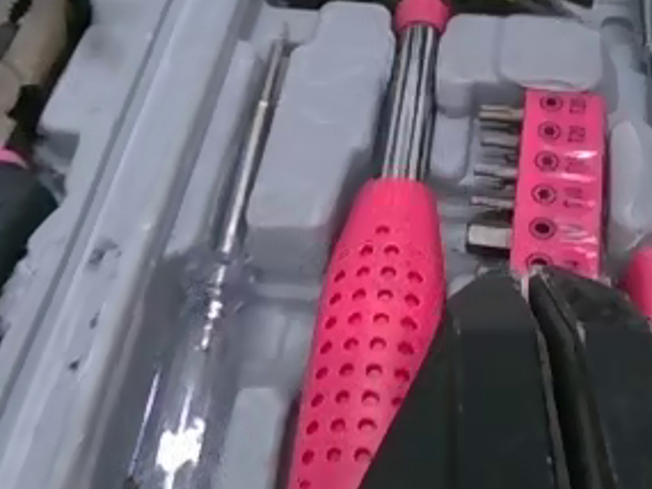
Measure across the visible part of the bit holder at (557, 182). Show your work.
Physical size ≈ 2.5 cm
Edges: (475, 175), (604, 187)
Size in the image = √((604 − 475)² + (187 − 175)²) = 130 px
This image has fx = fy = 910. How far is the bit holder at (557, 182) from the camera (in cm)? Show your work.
Depth = focal length × physical size ÷ size in the image = 910 × 2.5 ÷ 130 = 17.5 cm
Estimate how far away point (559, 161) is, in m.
0.17
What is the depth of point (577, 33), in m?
0.19
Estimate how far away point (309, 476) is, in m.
0.14
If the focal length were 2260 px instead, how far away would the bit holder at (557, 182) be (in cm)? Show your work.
Depth = focal length × physical size ÷ size in the image = 2260 × 2.5 ÷ 130 = 43.5 cm
